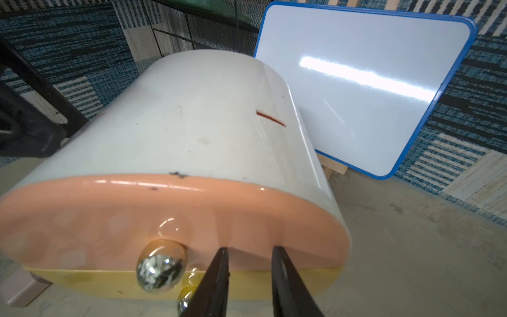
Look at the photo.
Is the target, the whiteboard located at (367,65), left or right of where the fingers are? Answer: right
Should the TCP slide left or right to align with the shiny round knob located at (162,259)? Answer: left
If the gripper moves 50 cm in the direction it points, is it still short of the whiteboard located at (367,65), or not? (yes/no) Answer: no
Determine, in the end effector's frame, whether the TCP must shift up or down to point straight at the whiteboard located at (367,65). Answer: up
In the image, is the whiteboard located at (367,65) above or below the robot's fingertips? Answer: above
